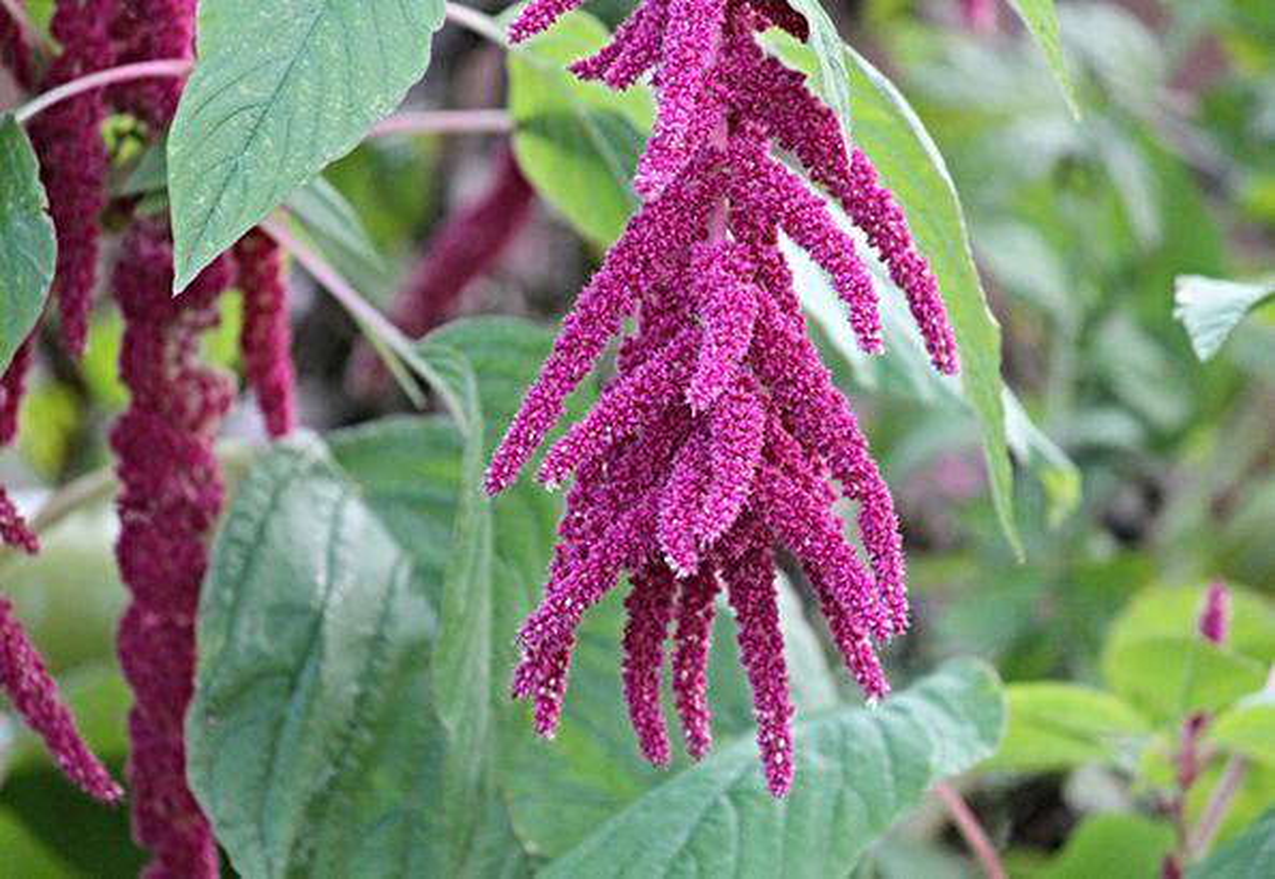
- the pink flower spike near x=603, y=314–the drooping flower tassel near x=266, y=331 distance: 0.292 m
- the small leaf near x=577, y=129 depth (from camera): 1.121 m
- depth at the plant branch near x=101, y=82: 0.930 m
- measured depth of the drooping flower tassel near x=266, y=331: 1.048 m
